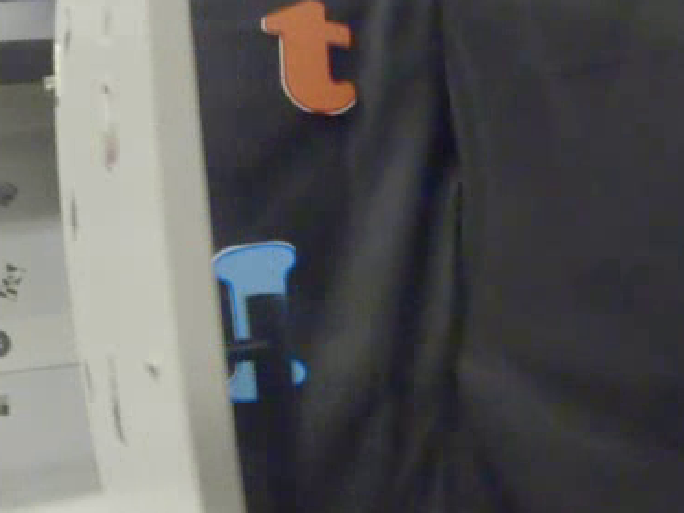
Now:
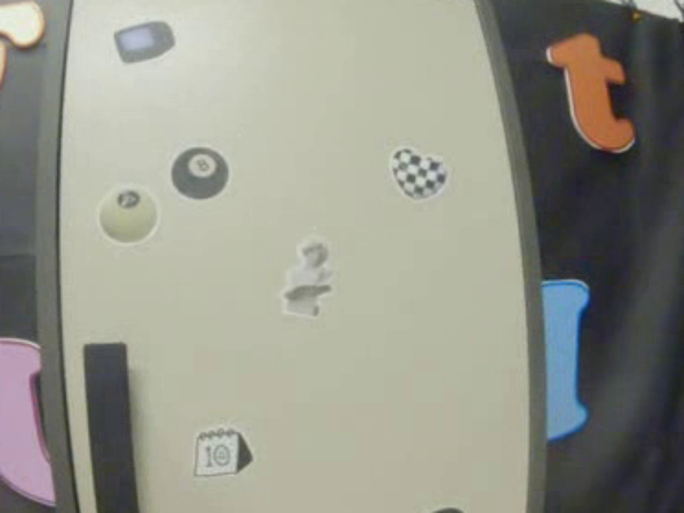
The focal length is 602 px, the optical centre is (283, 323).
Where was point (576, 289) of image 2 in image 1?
[282, 251]
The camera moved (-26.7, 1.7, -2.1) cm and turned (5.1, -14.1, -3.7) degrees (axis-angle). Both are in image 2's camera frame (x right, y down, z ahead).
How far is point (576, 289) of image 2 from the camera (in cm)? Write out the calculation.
Match in image 1: (282, 251)
Lens distortion: too large to triangulate
Estimated depth ≈ 93.7 cm
